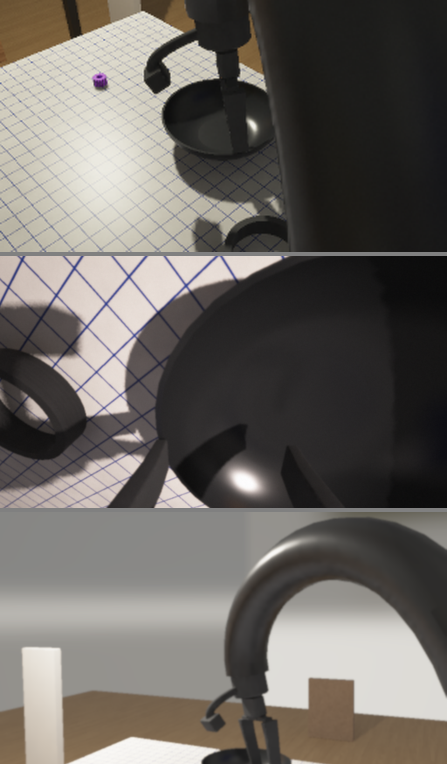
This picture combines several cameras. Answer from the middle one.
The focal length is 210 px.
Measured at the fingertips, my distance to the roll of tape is 21 centimeters.
